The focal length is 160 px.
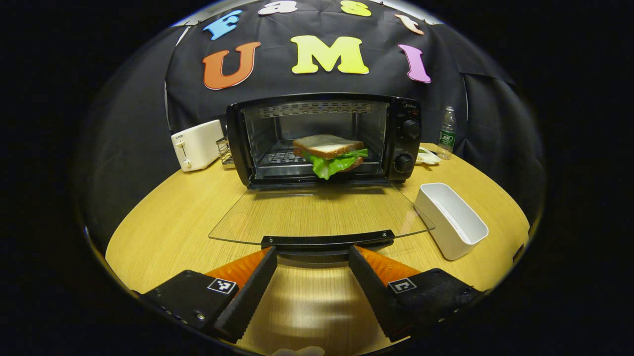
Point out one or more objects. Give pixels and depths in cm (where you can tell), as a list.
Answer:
- sandwich [329, 151]: 24.5 cm
- white toaster [195, 144]: 35.1 cm
- white rectangular dish [450, 220]
- black electric oven [401, 143]: 22.9 cm
- water bottle [447, 132]
- small wire rack [225, 151]

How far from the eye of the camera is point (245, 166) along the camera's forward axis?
0.873 feet

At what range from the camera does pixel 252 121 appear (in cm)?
25.3

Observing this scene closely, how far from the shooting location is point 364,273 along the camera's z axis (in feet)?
0.316

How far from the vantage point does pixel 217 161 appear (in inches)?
17.90

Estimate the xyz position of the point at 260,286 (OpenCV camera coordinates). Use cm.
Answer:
(-3.9, 8.7, 8.6)

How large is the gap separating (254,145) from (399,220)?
0.288 meters

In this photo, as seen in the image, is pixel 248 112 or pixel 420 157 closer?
pixel 248 112

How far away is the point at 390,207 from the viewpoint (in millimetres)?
233

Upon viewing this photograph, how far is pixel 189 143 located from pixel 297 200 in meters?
0.377

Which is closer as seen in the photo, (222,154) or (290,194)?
(290,194)

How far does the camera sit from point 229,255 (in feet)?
0.539

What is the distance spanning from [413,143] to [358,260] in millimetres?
231

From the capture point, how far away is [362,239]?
0.474ft

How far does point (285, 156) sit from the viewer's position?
33.0 cm

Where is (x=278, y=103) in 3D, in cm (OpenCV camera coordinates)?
(-5.4, -13.0, 20.0)

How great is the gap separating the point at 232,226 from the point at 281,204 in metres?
0.093

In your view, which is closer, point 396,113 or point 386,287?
point 386,287
